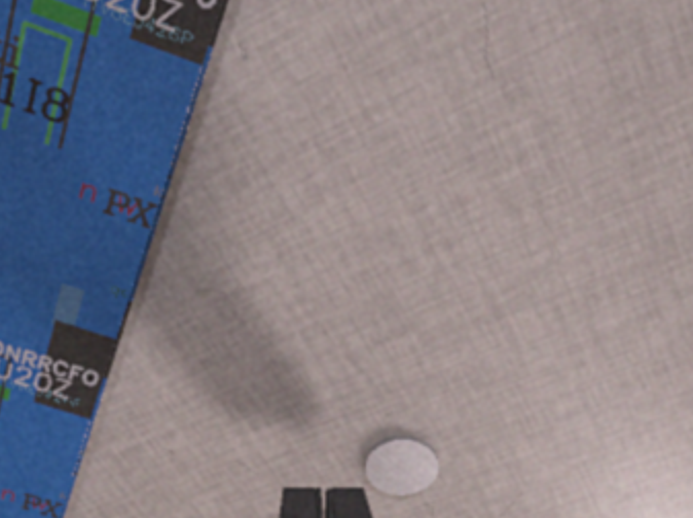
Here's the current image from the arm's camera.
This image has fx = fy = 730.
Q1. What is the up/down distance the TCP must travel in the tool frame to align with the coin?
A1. 0.6 cm up

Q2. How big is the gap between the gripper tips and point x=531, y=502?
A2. approx. 5.9 cm

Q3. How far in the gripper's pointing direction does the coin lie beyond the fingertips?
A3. approx. 0.9 cm

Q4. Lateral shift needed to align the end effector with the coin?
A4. 2.1 cm to the right

